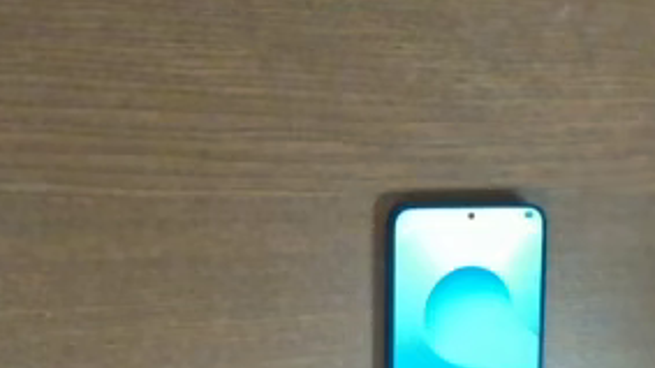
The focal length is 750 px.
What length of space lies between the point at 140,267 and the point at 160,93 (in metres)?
0.07

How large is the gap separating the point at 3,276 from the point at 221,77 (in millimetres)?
117

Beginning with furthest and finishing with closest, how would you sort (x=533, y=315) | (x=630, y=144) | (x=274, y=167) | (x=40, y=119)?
(x=630, y=144), (x=533, y=315), (x=274, y=167), (x=40, y=119)

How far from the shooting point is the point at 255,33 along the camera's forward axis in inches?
12.57

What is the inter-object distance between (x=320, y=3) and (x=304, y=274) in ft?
0.38

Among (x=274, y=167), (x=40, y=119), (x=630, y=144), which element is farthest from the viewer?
(x=630, y=144)

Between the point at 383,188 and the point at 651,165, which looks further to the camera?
the point at 651,165

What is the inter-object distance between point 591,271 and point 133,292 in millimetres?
216

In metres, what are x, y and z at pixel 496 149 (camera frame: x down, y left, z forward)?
(-0.016, -0.078, 0.348)

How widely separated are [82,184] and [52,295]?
46mm

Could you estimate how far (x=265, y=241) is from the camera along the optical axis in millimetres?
320

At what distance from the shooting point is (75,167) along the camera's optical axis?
0.30m

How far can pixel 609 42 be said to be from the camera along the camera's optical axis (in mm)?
363

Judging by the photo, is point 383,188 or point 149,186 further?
point 383,188

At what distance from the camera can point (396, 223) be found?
0.33 m

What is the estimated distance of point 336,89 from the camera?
1.077ft

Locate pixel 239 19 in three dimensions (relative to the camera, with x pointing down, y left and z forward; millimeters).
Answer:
(-67, 36, 317)

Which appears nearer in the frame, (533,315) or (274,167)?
(274,167)

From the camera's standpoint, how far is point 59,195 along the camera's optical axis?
0.30 meters

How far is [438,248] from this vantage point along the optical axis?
33.1cm

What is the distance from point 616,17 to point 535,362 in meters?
0.17

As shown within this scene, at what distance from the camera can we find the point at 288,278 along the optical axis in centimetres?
32.3

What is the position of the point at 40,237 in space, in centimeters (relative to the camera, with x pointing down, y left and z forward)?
(2.1, 11.3, 29.7)
